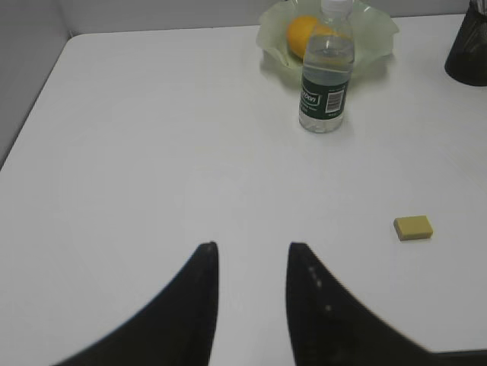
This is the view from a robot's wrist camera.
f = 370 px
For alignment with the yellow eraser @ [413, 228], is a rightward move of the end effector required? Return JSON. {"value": true}
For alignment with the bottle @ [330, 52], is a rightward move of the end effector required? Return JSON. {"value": true}
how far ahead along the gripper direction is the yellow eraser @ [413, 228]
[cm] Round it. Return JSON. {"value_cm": 24}
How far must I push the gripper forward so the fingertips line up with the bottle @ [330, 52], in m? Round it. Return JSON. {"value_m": 0.34}
